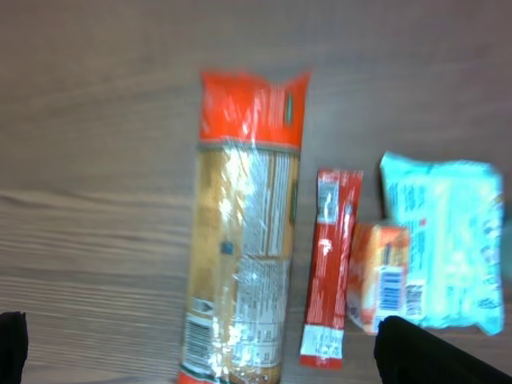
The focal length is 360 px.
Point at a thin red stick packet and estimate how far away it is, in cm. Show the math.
Pixel: (337, 183)
Opposite edges: (318, 366), (340, 170)
Size in the image = √((340 − 318)² + (366 − 170)²) = 197 px
True size ≈ 15.7 cm
Depth = focal length × true size ÷ size in the image = 360 × 15.7 ÷ 197 = 28.7 cm
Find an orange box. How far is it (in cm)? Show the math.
Pixel: (380, 241)
Opposite edges: (371, 333), (383, 225)
Size in the image = √((383 − 371)² + (333 − 225)²) = 109 px
True size ≈ 7.2 cm
Depth = focal length × true size ÷ size in the image = 360 × 7.2 ÷ 109 = 23.8 cm
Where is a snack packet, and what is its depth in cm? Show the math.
Pixel: (443, 196)
Opposite edges: (441, 163), (443, 327)
Size in the image = √((443 − 441)² + (327 − 163)²) = 164 px
True size ≈ 12.1 cm
Depth = focal length × true size ÷ size in the image = 360 × 12.1 ÷ 164 = 26.6 cm
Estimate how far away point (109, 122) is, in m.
0.325
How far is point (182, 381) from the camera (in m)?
0.292
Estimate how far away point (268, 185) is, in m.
0.266
